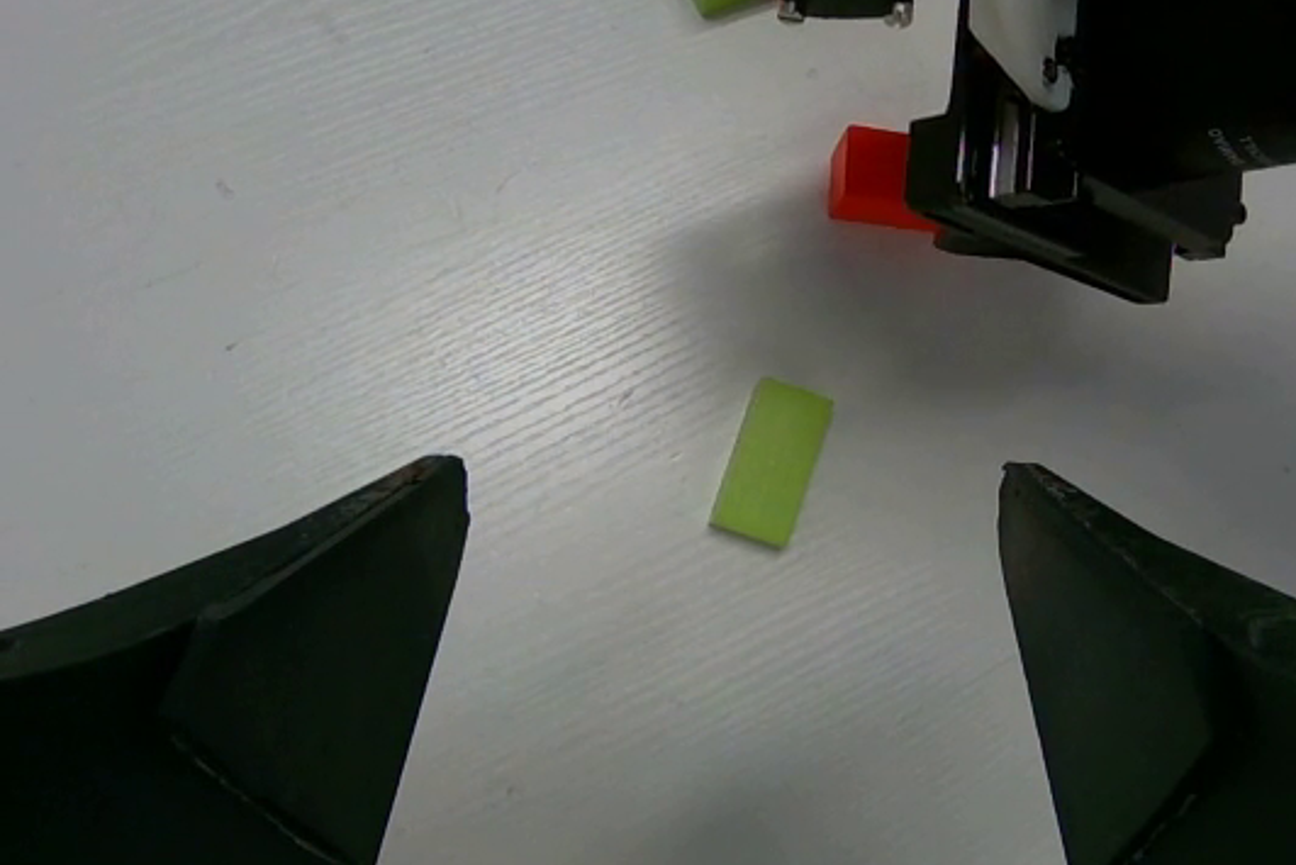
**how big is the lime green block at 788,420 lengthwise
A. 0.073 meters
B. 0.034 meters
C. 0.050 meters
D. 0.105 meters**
C. 0.050 meters

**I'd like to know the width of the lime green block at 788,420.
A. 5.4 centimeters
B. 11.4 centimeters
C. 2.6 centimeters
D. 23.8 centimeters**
C. 2.6 centimeters

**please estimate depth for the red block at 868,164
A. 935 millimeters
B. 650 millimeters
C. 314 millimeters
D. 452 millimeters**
C. 314 millimeters

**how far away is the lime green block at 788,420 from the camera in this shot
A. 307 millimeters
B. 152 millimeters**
A. 307 millimeters

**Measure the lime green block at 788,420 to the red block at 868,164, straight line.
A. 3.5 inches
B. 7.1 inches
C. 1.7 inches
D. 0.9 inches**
A. 3.5 inches

